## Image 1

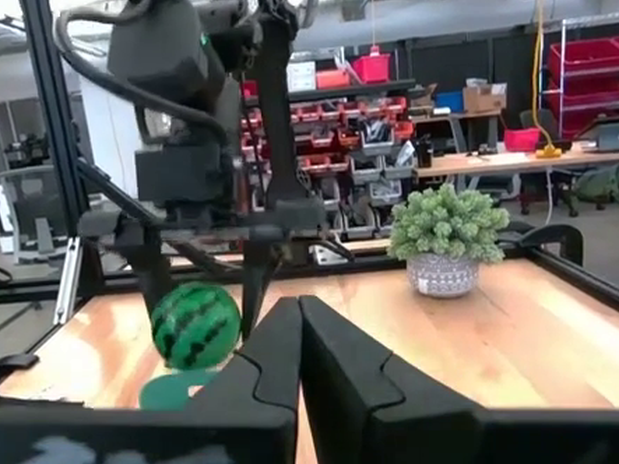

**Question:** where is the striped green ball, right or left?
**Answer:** Left.

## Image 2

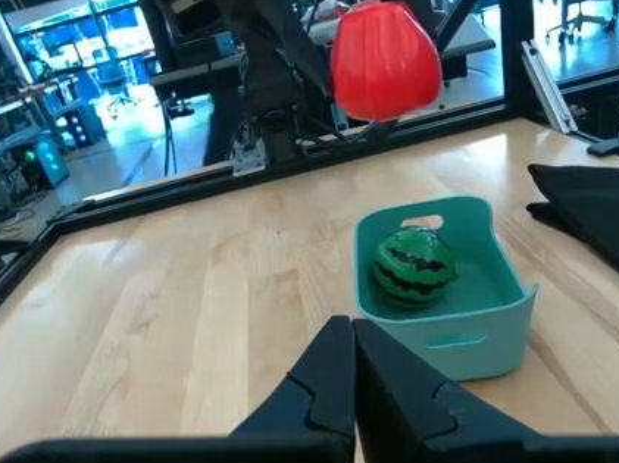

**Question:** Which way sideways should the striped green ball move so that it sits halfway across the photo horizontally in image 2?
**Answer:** Left.

